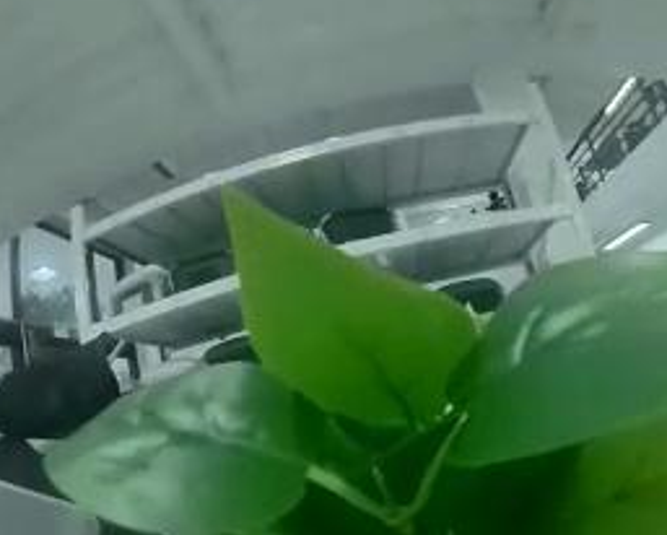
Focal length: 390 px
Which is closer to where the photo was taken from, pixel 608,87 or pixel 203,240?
pixel 203,240
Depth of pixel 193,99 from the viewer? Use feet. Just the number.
7.7
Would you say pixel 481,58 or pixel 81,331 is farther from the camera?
pixel 481,58
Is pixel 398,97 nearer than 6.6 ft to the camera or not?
no
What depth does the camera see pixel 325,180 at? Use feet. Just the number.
5.7
